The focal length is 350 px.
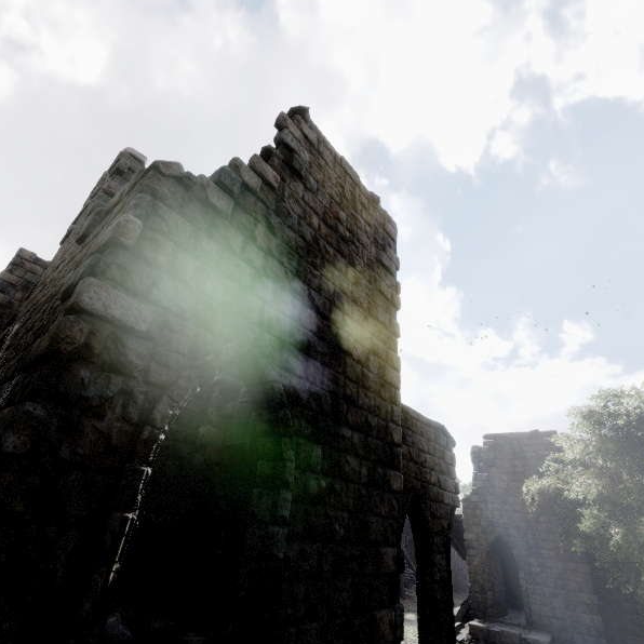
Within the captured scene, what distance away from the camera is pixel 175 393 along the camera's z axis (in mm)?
3658

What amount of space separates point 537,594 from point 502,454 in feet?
23.0

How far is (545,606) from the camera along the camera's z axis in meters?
17.8

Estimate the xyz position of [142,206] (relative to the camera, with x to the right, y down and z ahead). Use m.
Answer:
(-2.05, -1.31, 3.94)

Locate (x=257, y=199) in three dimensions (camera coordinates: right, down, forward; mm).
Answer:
(-1031, -1969, 5531)

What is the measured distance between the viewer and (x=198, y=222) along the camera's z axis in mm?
4498

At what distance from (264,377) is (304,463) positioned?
1.35 metres

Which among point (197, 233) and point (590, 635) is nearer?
point (197, 233)

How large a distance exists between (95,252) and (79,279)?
394 millimetres

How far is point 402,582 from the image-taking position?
32.8 meters

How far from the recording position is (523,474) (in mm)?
20817

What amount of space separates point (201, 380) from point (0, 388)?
7.79ft

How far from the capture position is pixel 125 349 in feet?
11.2

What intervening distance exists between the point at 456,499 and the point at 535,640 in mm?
11481

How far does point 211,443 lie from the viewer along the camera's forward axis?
853 centimetres

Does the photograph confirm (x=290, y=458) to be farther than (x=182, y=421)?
No

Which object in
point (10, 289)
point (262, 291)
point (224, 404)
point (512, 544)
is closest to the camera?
point (262, 291)

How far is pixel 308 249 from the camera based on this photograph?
247 inches

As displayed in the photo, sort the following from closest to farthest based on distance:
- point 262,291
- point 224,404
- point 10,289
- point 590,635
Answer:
1. point 262,291
2. point 224,404
3. point 10,289
4. point 590,635

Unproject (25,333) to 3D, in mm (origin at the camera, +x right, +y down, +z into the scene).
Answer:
(-4270, 158, 5017)

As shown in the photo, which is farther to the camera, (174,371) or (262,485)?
(262,485)

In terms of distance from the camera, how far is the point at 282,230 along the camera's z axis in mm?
5823

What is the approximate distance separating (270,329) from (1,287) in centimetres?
1375
